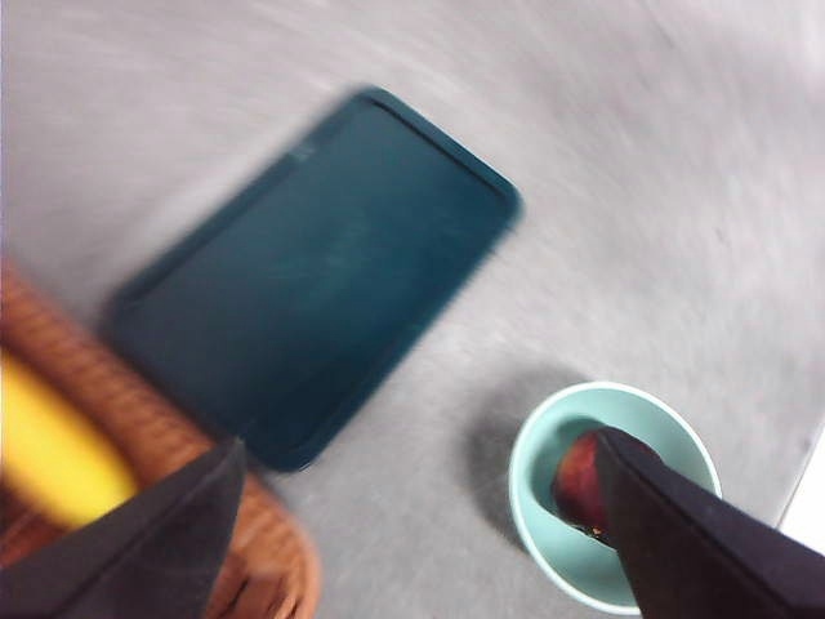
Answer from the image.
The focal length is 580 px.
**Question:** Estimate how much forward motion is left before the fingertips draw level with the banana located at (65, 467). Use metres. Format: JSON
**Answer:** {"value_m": 0.139}

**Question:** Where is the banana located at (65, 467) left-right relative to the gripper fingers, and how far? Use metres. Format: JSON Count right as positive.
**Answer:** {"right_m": -0.177}

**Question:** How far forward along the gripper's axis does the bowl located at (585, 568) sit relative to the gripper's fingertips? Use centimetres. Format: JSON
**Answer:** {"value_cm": 16.5}

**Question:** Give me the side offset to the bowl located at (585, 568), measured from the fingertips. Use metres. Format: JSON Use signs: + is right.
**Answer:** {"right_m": 0.095}

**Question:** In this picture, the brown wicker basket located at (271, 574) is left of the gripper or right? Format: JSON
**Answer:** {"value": "left"}

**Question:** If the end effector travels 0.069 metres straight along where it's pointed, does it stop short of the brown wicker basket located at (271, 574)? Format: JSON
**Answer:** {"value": true}

